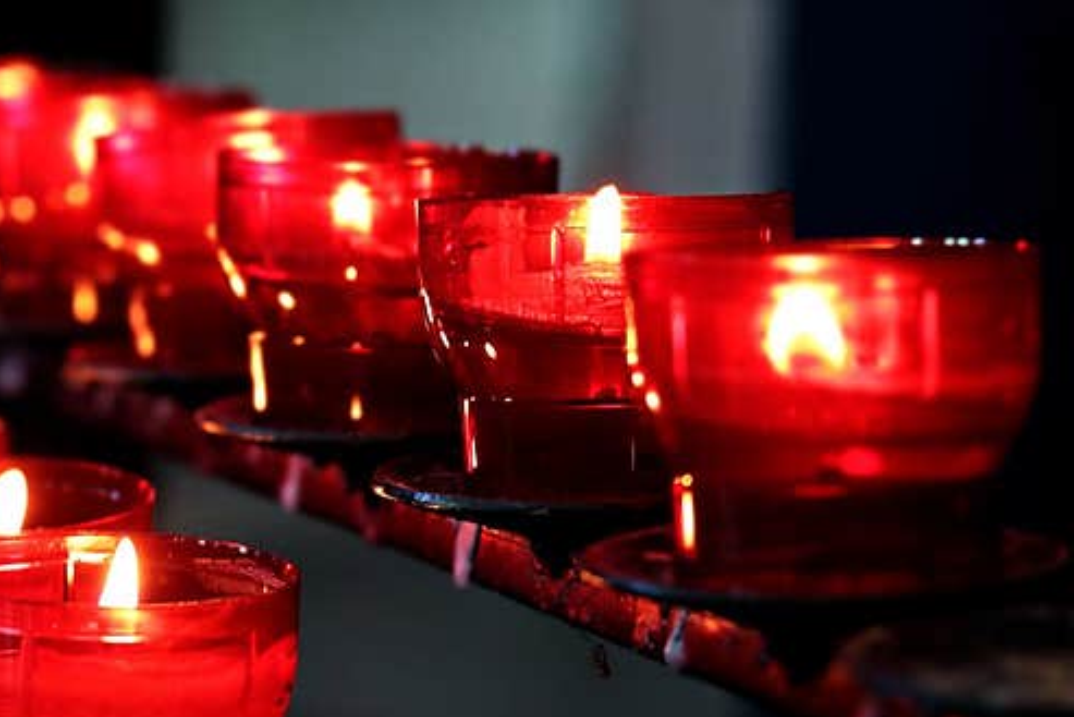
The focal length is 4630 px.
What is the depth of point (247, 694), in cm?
78.6
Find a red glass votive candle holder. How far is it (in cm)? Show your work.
Location: (837, 397)
Opposite edges: (650, 410), (1038, 380)
Size in pixels = √((1038 - 650)² + (410 - 380)²) = 389 px
Physical size ≈ 6.2 cm
Depth = focal length · physical size / size in pixels = 4630 · 6.2 / 389 = 73.8 cm
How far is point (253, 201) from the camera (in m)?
0.912
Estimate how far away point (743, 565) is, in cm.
73.3
